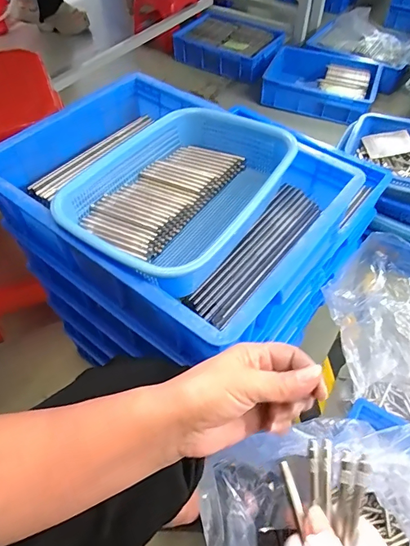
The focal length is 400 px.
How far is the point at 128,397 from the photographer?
30.8cm

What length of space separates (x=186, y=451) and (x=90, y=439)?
0.070 meters

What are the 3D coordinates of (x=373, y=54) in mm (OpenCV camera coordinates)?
(672, -872, 1546)

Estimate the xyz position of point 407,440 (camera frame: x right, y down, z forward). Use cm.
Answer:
(25.5, 21.1, 50.6)

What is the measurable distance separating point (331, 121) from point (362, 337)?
3.066 feet

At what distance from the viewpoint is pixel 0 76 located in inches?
29.73

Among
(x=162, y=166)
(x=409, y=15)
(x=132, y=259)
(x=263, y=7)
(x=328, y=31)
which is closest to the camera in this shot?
(x=132, y=259)

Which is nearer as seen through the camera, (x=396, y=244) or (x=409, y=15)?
(x=396, y=244)

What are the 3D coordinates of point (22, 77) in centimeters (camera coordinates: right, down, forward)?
(-35.7, -38.2, 76.6)

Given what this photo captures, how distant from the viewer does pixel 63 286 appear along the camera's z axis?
1.976 feet

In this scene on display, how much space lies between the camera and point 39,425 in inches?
11.91

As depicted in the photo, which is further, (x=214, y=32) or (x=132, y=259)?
(x=214, y=32)

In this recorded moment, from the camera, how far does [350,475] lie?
0.273 metres

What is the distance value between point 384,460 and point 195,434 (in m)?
0.331

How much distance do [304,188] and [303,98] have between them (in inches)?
41.32

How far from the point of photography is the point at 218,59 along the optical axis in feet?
5.420

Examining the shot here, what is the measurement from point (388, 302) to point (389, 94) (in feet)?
4.003

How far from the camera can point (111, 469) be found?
0.292 meters

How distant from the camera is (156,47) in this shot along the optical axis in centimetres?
163.6

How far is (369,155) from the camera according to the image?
946 millimetres

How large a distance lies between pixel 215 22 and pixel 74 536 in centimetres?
194.6

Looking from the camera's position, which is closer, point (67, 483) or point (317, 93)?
point (67, 483)

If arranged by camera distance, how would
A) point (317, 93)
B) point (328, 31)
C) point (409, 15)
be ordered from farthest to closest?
point (409, 15) > point (328, 31) > point (317, 93)
